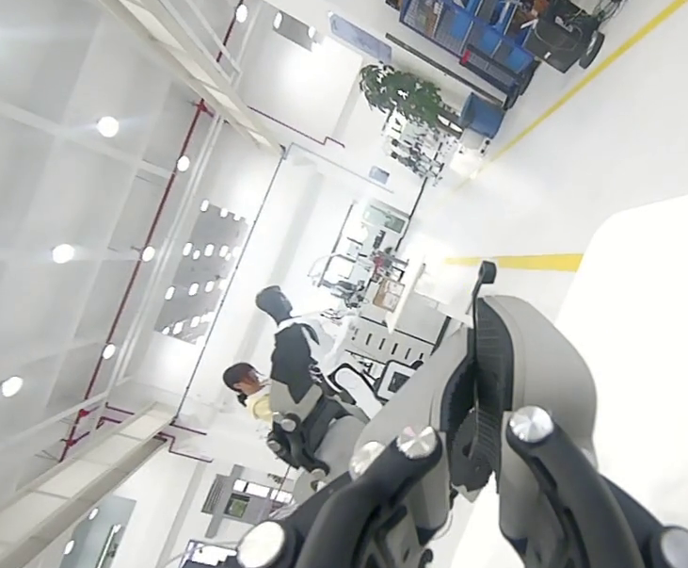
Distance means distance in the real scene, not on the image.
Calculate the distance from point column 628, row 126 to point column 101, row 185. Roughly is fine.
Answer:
589 centimetres
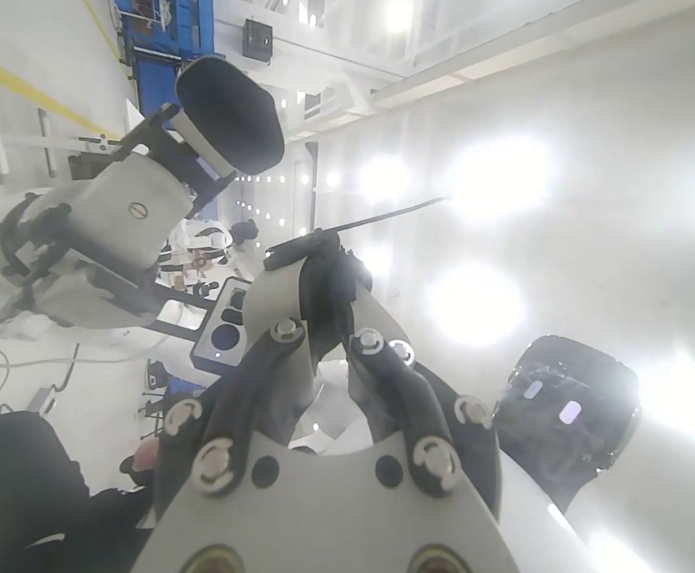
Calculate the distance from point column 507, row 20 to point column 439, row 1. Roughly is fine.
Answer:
104 centimetres
